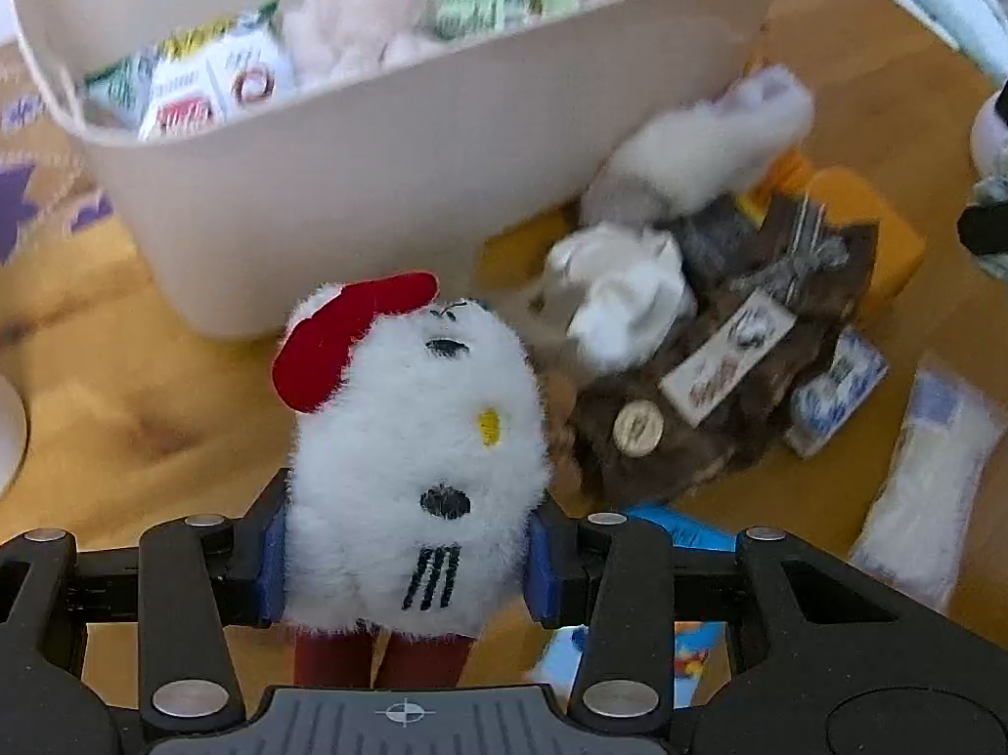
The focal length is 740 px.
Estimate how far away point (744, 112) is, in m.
0.26
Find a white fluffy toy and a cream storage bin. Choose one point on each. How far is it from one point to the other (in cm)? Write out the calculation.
White fluffy toy: pixel (421, 468), depth ≈ 11.6 cm
Cream storage bin: pixel (400, 168), depth ≈ 21.7 cm
Gap across the image ≈ 6.6 cm
Depth gap = 21.7 - 11.6 = 10.1 cm
Total distance = √(gap across the image² + depth gap²) = √(6.6² + 10.1²) = 12.1 cm
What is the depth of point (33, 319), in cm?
27.4
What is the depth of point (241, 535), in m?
0.10
